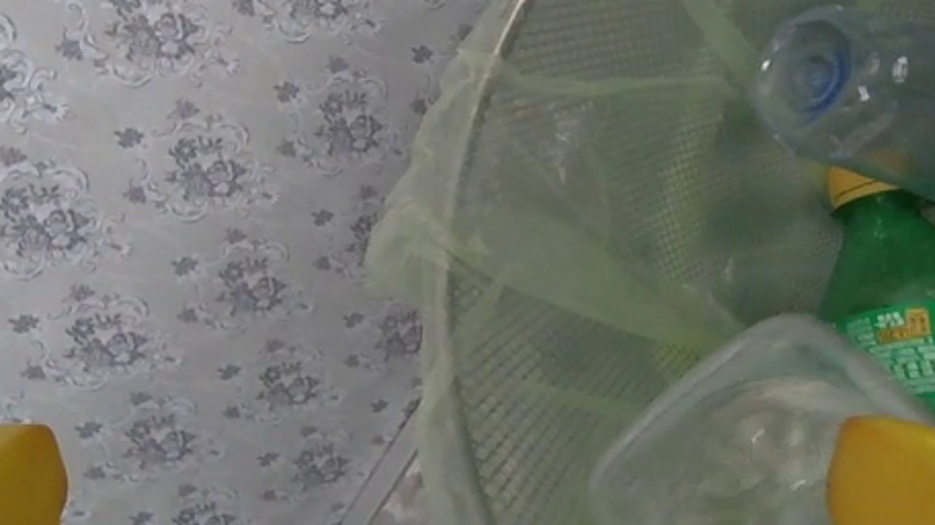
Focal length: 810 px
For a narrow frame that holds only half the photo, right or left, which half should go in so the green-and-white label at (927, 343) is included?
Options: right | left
right

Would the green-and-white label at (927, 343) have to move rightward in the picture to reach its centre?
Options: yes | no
no

